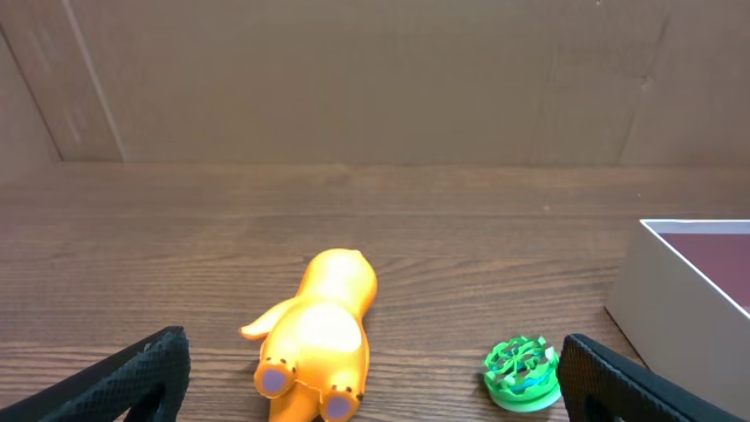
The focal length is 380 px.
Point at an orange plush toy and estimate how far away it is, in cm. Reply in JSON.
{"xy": [311, 374], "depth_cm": 20.9}
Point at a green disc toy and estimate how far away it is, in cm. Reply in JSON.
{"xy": [522, 361], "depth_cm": 24.7}
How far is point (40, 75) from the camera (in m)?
0.548
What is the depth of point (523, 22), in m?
0.502
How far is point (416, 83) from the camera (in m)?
0.545
